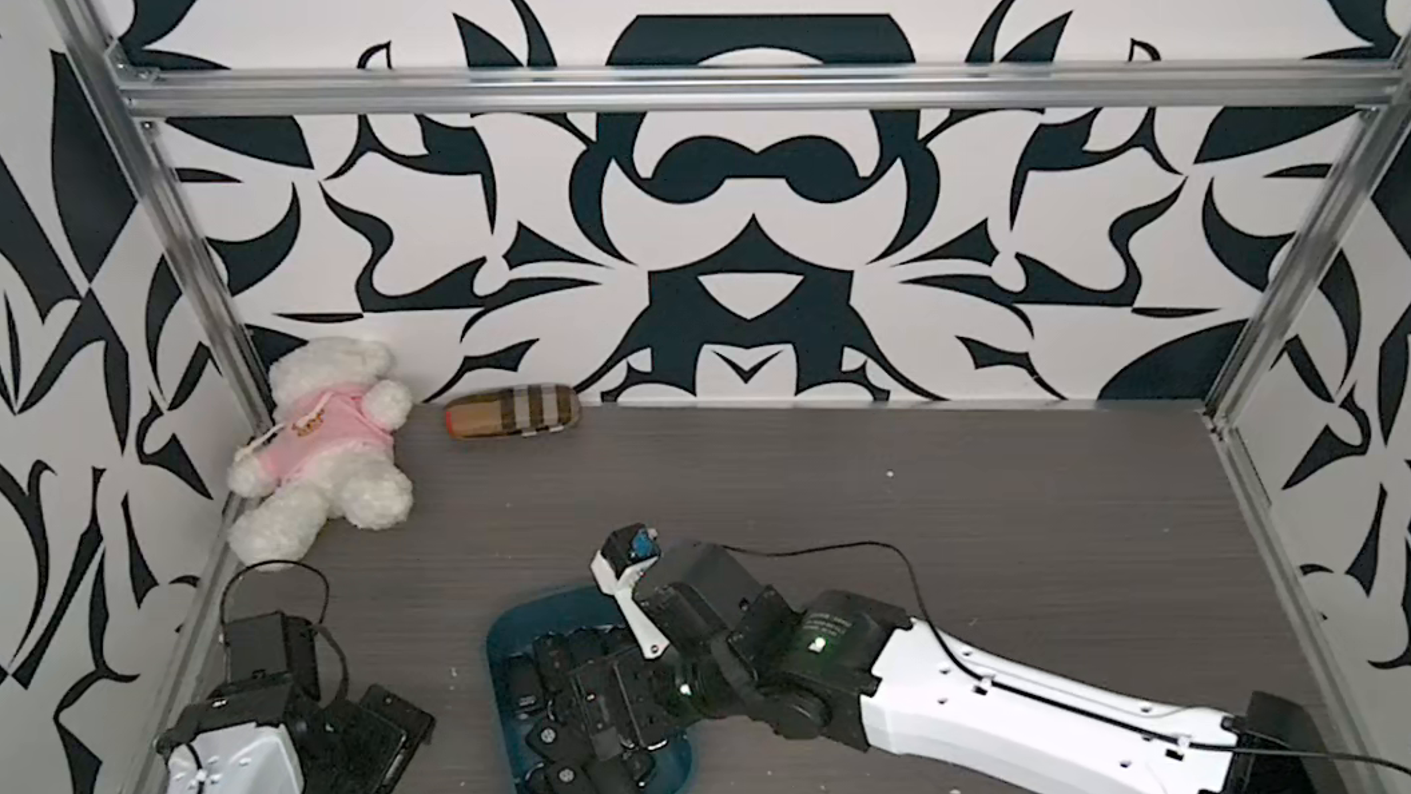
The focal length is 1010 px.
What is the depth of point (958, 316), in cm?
117.3
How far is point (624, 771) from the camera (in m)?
0.912
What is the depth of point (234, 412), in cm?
122.0
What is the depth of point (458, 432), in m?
1.172
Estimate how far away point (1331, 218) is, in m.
1.036
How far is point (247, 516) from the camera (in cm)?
101.2
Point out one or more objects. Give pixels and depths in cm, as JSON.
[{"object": "black car key", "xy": [619, 781], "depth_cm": 90.1}, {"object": "black car key", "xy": [591, 711], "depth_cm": 69.5}, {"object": "teal plastic storage box", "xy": [521, 618], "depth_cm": 96.7}, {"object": "black car key right side", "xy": [651, 723], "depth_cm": 69.7}, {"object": "black car key", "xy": [565, 753], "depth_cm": 92.6}, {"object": "black car key", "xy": [527, 686], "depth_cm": 96.2}]
